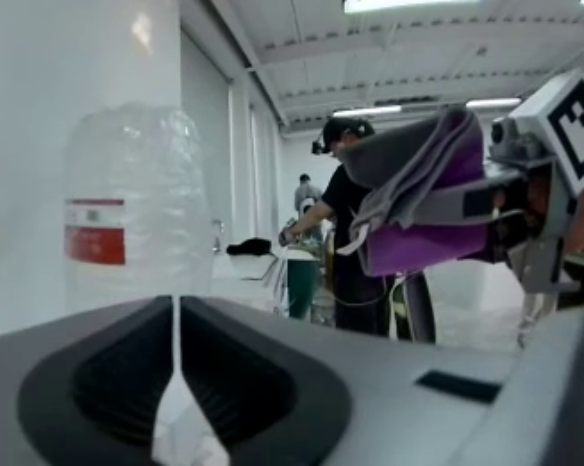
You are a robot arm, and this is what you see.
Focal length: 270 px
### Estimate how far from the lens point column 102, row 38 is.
65.5 centimeters

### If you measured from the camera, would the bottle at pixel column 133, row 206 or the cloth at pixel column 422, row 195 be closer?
the cloth

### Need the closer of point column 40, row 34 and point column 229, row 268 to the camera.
point column 40, row 34

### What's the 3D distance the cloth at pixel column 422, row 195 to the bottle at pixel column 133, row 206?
34.3 centimeters

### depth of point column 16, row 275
45.8 centimeters

